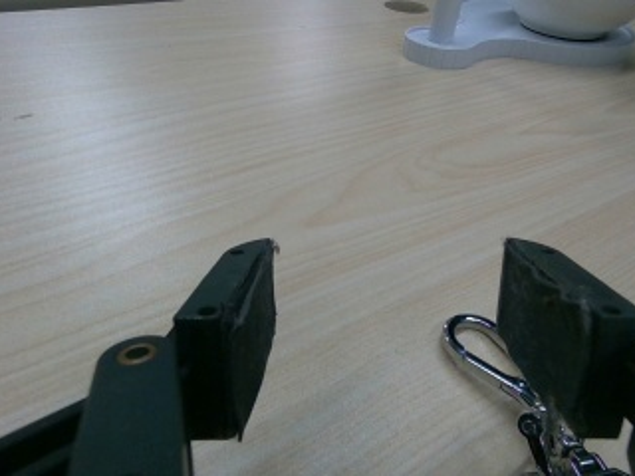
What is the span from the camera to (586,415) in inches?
2.67

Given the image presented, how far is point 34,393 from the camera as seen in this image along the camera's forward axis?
0.129 meters

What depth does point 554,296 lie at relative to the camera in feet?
0.244

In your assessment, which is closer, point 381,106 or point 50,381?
point 50,381

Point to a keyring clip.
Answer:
[489, 359]

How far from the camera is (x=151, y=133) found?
0.778ft

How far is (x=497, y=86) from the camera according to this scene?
0.308m

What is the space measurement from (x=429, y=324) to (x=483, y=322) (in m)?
0.019

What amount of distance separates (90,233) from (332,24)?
1.016 feet

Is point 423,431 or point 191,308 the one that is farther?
point 423,431

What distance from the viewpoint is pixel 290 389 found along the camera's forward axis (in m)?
0.131

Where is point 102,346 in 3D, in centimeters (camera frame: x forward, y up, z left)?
(14.1, -3.4, 6.7)

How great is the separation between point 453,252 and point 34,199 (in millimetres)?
180

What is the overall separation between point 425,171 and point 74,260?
16.1cm

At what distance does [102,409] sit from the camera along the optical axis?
0.187 feet

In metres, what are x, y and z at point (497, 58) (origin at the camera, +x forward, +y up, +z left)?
(0.347, 0.150, -0.151)

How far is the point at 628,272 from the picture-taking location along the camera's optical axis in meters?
0.171

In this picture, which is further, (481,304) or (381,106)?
(381,106)
